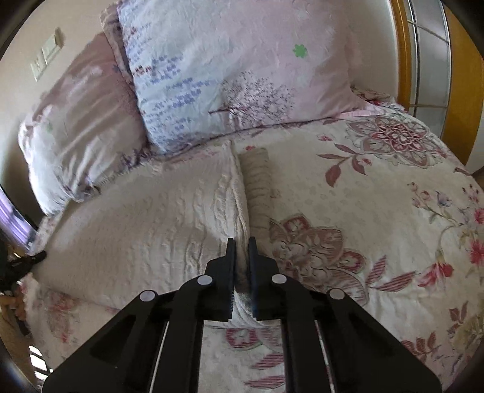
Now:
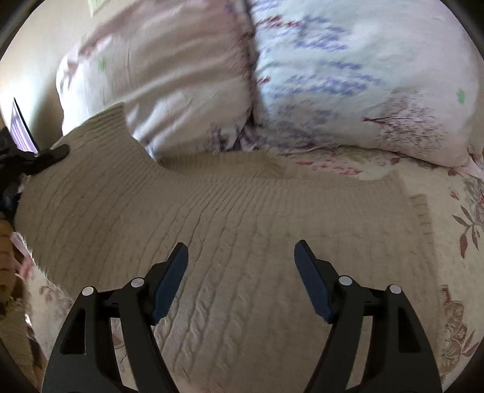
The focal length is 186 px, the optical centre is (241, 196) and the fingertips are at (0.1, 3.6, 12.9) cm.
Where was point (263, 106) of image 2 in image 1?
[147, 130]
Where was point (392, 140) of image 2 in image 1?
[242, 118]
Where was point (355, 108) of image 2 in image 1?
[200, 108]
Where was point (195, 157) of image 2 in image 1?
[114, 177]
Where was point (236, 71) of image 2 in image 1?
[127, 112]
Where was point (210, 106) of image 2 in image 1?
[115, 141]
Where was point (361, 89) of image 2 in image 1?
[198, 94]
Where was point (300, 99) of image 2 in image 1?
[163, 118]
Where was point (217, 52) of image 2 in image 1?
[113, 103]
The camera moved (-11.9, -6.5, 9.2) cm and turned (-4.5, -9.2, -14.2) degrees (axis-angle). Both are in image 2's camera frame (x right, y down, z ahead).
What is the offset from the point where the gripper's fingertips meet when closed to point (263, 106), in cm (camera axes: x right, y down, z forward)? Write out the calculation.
Match in image 1: (147, 130)
Lens distortion: too large to triangulate
Depth by eye ~ 22.4 cm
Right of the camera ~ 2.8 cm
Down from the camera ~ -11.8 cm
Offset = (right, down, depth) - fingertips = (2.8, -11.8, 22.4) - (0.1, 3.6, 12.9) = (2.7, -15.4, 9.5) cm
Is that point where the fingertips would close? no
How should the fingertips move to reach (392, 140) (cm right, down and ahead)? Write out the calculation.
Match in image 1: (242, 118)
Lens distortion: too large to triangulate
Depth by eye ~ 17.8 cm
Right of the camera ~ 20.0 cm
Down from the camera ~ -7.5 cm
Offset = (right, down, depth) - fingertips = (20.0, -7.5, 17.8) - (0.1, 3.6, 12.9) = (19.9, -11.1, 4.9) cm
Is that point where the fingertips would close? no
